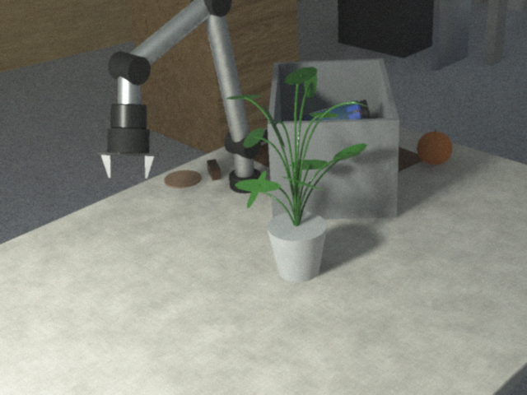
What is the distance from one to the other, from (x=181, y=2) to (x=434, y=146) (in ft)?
6.558

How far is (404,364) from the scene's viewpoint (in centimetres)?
129.3

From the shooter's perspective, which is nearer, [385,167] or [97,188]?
[385,167]

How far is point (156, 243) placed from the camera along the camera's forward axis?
1.664 m

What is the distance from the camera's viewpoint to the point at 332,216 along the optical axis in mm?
1711

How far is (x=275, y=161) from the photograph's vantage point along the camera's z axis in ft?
5.435

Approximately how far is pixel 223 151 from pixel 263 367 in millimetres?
843

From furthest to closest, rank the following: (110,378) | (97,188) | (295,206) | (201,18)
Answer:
1. (97,188)
2. (201,18)
3. (295,206)
4. (110,378)

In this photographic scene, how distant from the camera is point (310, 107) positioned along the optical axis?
1.991 m

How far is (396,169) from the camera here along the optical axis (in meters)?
1.653

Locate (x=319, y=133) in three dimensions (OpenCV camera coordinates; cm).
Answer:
(11.2, -12.7, 162.3)

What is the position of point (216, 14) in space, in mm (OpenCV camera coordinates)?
(-92, -361, 1603)

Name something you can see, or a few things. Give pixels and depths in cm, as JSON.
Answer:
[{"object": "coaster", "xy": [182, 178], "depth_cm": 191.3}]

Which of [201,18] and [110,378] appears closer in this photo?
[110,378]

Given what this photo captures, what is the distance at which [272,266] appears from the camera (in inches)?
61.67

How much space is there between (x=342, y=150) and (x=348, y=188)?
12.0 cm

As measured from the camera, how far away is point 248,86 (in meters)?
3.745

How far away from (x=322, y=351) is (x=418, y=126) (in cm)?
281.5
